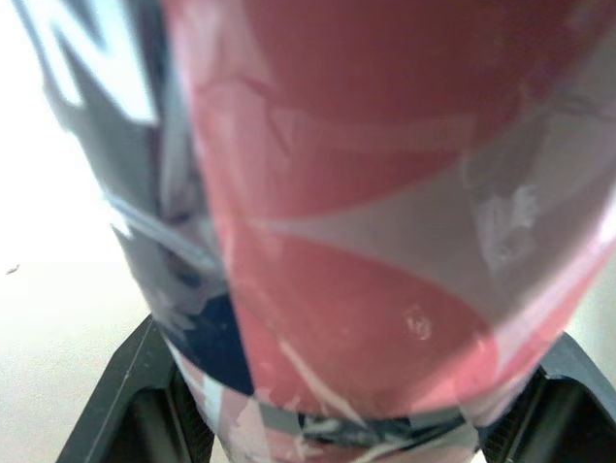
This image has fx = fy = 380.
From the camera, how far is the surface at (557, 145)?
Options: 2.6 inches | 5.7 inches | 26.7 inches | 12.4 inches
2.6 inches
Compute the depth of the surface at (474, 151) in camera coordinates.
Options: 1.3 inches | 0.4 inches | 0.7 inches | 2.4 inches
2.4 inches
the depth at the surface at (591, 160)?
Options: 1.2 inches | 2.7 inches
2.7 inches
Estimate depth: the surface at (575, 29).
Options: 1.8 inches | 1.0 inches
1.8 inches
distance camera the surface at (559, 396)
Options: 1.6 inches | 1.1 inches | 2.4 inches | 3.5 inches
2.4 inches
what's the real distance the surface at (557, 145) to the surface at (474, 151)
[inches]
0.8 inches
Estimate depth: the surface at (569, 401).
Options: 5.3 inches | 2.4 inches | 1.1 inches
2.4 inches
